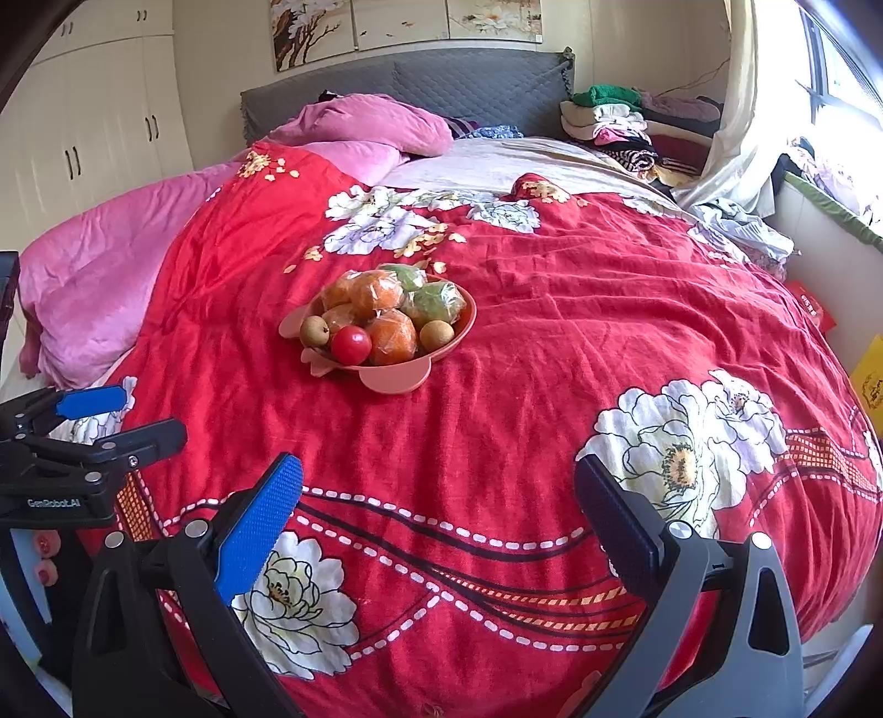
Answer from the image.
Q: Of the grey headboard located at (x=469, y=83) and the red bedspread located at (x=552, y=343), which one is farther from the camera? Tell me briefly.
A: My answer is the grey headboard.
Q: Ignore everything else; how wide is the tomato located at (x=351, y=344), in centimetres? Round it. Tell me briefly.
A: Something like 3 cm.
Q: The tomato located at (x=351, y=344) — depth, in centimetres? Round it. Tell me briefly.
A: 22 cm.
